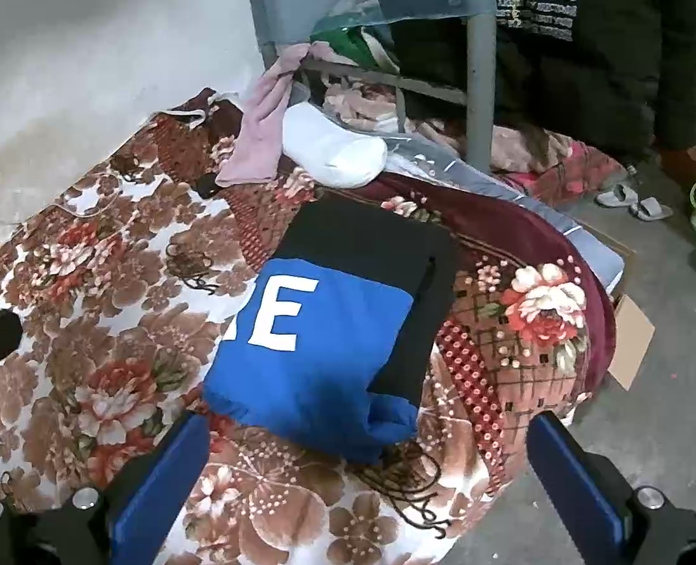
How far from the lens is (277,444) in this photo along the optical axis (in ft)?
1.47

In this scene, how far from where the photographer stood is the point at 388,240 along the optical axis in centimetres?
50.3

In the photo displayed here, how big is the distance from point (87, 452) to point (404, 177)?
739mm

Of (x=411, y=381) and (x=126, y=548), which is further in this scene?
(x=411, y=381)

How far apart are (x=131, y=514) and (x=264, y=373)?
382mm

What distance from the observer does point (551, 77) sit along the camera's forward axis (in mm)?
506

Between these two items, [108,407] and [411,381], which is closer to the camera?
[411,381]

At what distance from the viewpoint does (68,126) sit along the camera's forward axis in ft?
2.92

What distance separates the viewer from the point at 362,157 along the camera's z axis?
0.76 meters

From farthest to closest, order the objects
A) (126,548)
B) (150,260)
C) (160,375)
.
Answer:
(150,260) > (160,375) > (126,548)

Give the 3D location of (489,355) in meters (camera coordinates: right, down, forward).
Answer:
(0.172, 0.088, 0.448)

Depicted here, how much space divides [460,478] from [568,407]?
0.669 ft

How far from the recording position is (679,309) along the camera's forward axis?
1.12m

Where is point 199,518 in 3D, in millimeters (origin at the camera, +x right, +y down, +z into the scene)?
(-187, 283, 391)

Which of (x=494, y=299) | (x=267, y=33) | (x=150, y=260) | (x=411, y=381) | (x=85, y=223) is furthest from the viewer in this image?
(x=267, y=33)

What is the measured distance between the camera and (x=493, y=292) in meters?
0.49

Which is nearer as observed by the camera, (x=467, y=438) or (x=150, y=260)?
(x=467, y=438)

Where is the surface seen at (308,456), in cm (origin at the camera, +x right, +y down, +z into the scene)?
(-4.8, 20.5, 43.1)

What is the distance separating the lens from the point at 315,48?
3.147 feet

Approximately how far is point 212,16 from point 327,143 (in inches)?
26.69

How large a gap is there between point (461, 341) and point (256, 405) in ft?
0.86

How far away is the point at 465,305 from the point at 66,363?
73.2 centimetres

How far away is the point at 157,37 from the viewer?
3.017 feet
